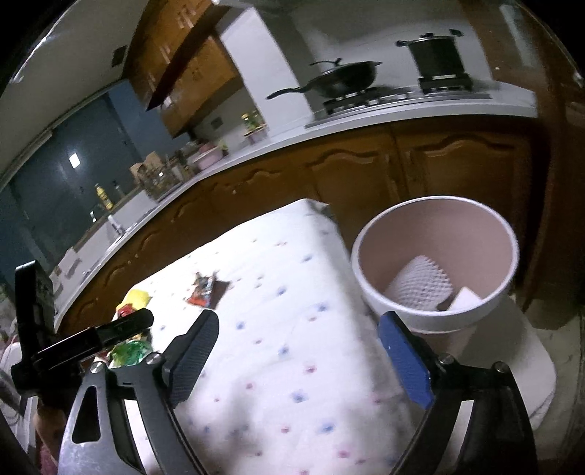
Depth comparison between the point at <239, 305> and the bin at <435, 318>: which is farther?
the point at <239, 305>
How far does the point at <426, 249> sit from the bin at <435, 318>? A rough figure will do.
about 20 cm
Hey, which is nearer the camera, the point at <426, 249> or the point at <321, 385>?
the point at <321, 385>
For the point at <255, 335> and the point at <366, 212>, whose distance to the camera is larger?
the point at <366, 212>
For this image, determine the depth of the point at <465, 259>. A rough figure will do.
about 27 cm
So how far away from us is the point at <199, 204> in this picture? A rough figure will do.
about 148 cm
